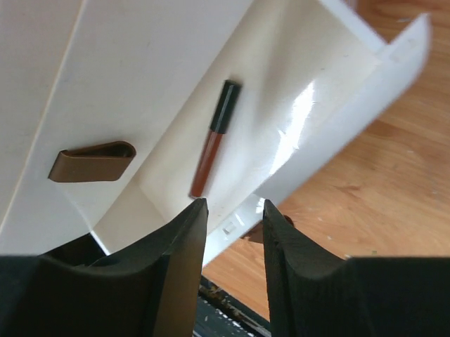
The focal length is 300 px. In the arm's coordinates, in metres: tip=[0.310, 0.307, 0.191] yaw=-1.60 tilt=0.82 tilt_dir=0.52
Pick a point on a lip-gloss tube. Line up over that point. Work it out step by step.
Lip-gloss tube: pixel (231, 87)
Going straight down, the gripper lands at: (249, 197)
Gap right in the image ≈ -0.044 m
Gap up in the image ≈ 0.063 m
Image right, in the arm's axes = (cos(yaw), sin(yaw)) = (cos(-1.60), sin(-1.60)) = (-0.029, -1.000)
Image up, in the arm's axes = (-sin(yaw), cos(yaw)) = (1.000, -0.029)
Move = gap right · image right + gap up · image up = -0.044 · (-0.029, -1.000) + 0.063 · (1.000, -0.029) = (0.064, 0.042) m
New position = tip + move = (0.310, 0.307) + (0.064, 0.042) = (0.374, 0.349) m
Distance to move = √(0.064² + 0.042²) = 0.077 m
Lined up already (within 0.02 m)? 0.077 ≥ 0.02, so no
